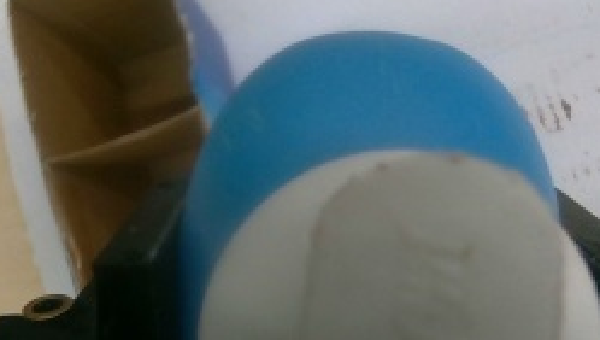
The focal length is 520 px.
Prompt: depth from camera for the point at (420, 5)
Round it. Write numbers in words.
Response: eighteen inches

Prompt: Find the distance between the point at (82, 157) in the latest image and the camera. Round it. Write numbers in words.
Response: twelve inches

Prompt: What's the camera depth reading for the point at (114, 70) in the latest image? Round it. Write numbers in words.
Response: eighteen inches

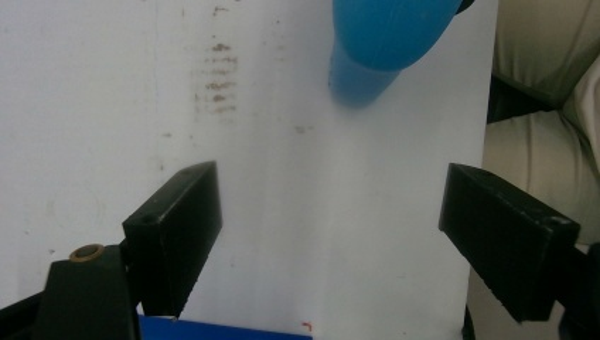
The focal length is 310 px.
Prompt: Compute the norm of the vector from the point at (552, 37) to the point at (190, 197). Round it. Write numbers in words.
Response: nineteen inches

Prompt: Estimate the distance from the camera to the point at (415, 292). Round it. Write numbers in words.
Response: eleven inches

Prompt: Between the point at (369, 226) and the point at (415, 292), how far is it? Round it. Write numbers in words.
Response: three inches

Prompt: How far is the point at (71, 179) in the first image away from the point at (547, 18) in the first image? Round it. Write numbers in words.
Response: fifteen inches

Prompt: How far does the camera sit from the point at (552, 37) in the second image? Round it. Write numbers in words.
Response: fifteen inches

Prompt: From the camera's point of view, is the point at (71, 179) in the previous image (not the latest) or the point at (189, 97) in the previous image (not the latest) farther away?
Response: the point at (189, 97) in the previous image (not the latest)

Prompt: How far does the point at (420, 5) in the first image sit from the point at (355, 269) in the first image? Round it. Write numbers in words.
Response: seventeen inches

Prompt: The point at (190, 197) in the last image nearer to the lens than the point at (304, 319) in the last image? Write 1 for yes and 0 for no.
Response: 1

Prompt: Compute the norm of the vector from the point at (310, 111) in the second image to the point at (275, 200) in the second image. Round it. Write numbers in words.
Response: three inches

